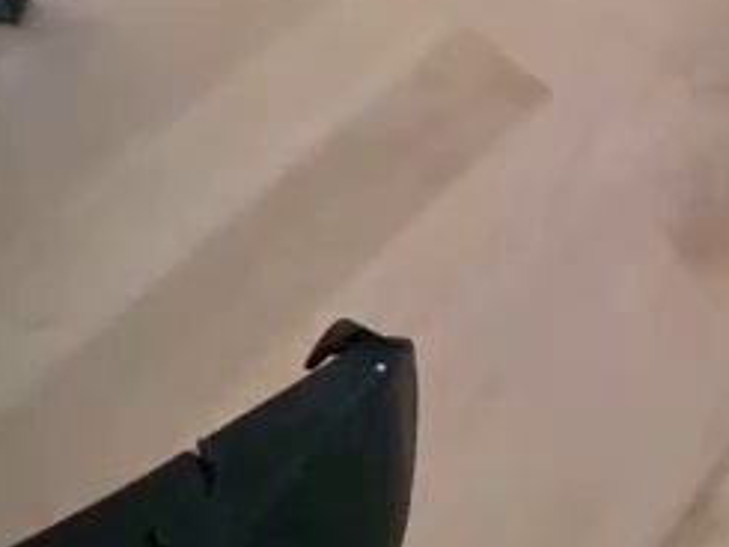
**The spot at pixel (700, 251) is how far from the camera? Report lengths in cm. Leave out the unit.**
35.5

**Depth reading at the spot at pixel (159, 96)? Report lengths in cm. Leave out the unit.**
38.6

**Of the spot at pixel (227, 138) and the spot at pixel (650, 539), which has the smaller depth?**
spot at pixel (650, 539)

**Let me check the distance from the spot at pixel (650, 539) to the spot at pixel (700, 251). Report lengths in cm. Leave out the unit.**
11.0

**how far is the spot at pixel (528, 423) from the spot at pixel (159, 96) in real life
Report lengths in cm. Leave out the unit.**
18.7

**What is the distance between the camera and the spot at pixel (599, 37)? Report lengths in cm. Leave out the unit.**
39.6

**Tell me how far into the scene the spot at pixel (528, 423) sits, measured from the camera. Report lengths in cm. Leave out the unit.**
33.1

**From the camera, how far is the spot at pixel (534, 497)? Report lengths in cm. Leave out the unit.**
32.1

